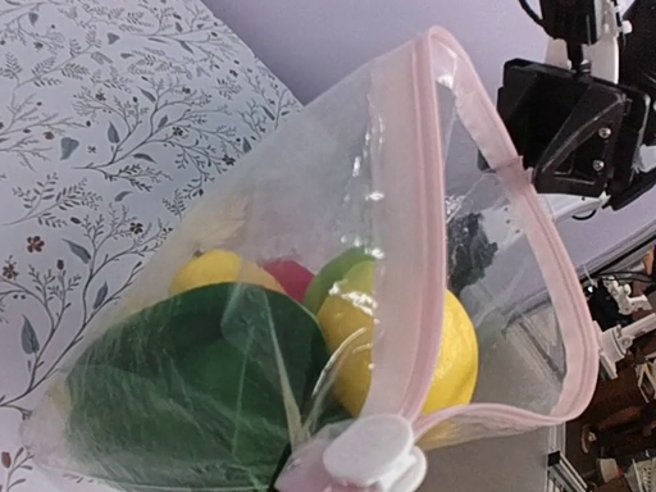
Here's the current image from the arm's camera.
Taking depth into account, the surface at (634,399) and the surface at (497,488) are 328.1 centimetres apart.
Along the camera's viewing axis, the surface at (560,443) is 76.6 centimetres out.
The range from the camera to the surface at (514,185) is 19.8 centimetres.
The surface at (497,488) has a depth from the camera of 55.5 centimetres.
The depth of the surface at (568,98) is 22.7 centimetres.
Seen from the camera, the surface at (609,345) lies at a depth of 118.2 centimetres.
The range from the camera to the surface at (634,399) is 279.6 centimetres.
